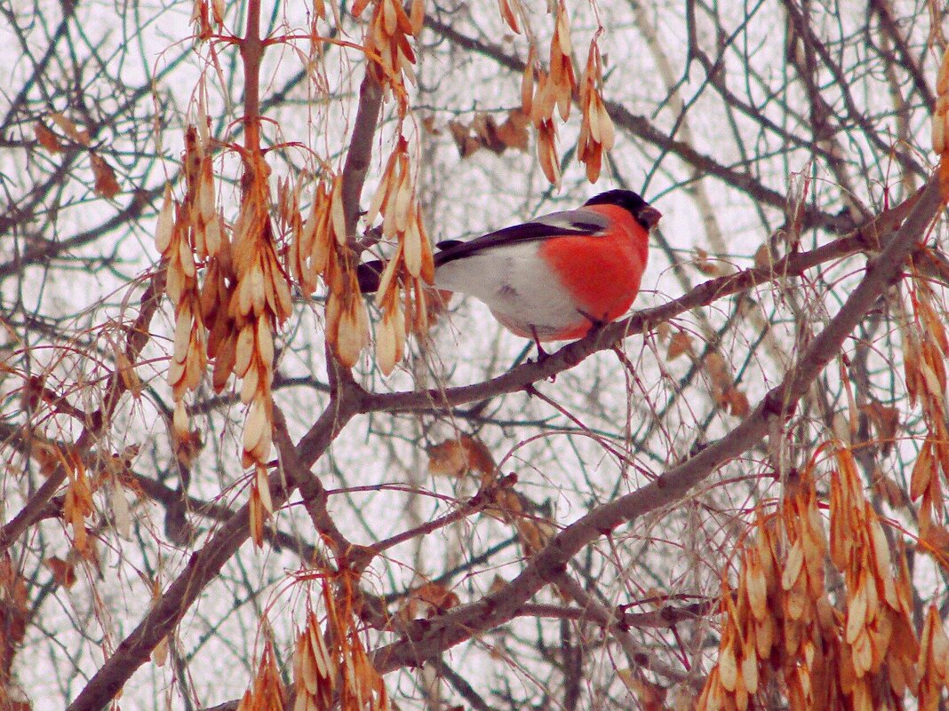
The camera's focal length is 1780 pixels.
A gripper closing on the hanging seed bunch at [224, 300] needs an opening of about 2 inches.
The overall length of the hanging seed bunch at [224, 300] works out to 9 inches.
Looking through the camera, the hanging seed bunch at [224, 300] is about 35 inches away.
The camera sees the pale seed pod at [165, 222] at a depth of 36 inches.
